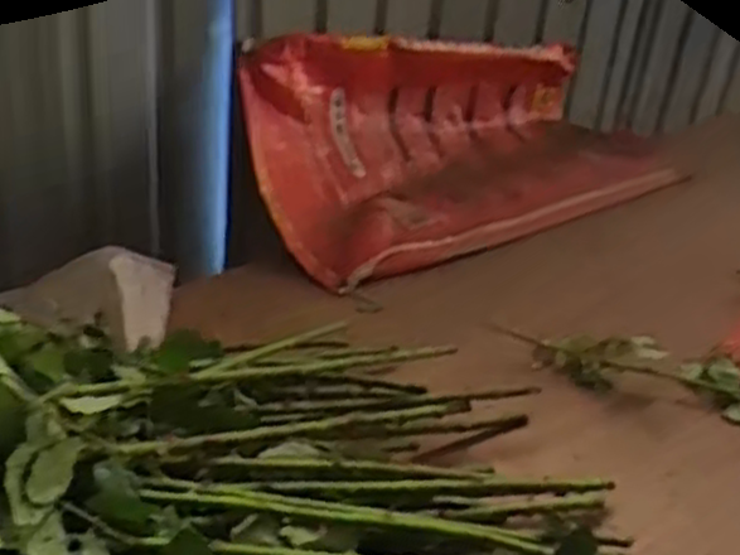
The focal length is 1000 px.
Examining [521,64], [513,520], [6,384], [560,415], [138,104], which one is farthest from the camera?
[521,64]

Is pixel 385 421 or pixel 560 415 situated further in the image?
pixel 560 415

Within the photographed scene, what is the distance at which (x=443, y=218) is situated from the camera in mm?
1363

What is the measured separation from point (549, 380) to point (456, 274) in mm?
265

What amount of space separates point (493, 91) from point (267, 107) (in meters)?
0.492

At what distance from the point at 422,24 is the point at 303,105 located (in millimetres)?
298

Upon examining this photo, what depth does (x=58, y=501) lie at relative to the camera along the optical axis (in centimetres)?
63.7

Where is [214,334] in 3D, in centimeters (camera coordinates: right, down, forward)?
(-16.4, 6.1, 105.6)

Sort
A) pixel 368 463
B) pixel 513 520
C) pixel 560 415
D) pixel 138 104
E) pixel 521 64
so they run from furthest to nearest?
pixel 521 64 → pixel 138 104 → pixel 560 415 → pixel 513 520 → pixel 368 463

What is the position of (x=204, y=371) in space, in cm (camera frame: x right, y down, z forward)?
(-13.7, 7.8, 83.0)

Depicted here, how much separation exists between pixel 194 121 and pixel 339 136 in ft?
0.767

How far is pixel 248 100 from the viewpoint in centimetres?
132.4

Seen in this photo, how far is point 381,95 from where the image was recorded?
152.8 centimetres

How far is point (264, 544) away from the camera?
70.5 cm

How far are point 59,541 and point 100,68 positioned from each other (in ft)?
2.403

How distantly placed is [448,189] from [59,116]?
1.869ft

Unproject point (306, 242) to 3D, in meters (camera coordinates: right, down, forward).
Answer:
(-0.082, -0.045, 1.306)

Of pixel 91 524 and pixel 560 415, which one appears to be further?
pixel 560 415

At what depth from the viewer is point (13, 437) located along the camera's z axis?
630mm

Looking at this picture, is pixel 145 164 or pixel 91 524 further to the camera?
pixel 145 164

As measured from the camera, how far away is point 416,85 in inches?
61.56

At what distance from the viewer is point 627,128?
213.6 cm

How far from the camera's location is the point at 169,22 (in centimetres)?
124.4
